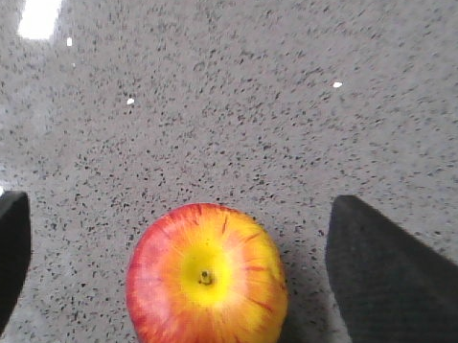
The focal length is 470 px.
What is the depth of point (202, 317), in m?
0.182
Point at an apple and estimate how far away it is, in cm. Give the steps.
Position in the image: (208, 294)
Endpoints: (126, 278), (285, 278)
Size in the image = 285 - 126 = 159 px
Real size ≈ 6.5 cm
Depth = focal length * real size / size in the image = 470 * 6.5 / 159 = 19.2 cm
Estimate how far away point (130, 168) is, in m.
0.281
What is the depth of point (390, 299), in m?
0.083
